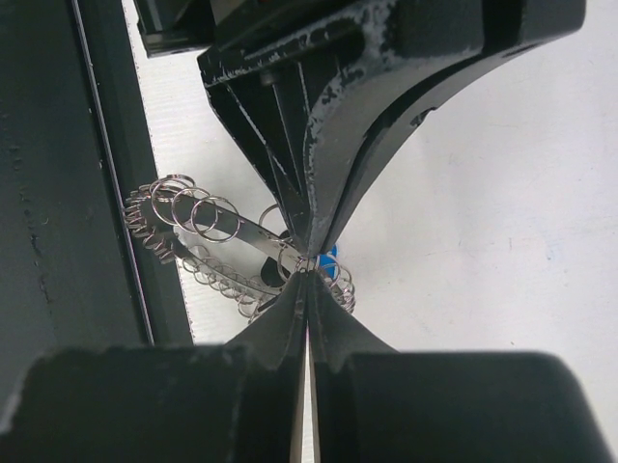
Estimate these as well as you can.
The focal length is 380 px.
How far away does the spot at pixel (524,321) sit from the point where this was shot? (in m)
about 0.315 m
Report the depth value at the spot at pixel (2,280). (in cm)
about 28.0 cm
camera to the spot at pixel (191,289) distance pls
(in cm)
about 29.5 cm
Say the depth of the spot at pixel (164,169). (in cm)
about 28.4 cm
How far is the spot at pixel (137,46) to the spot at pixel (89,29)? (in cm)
about 3.6 cm
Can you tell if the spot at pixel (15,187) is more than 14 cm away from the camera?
yep
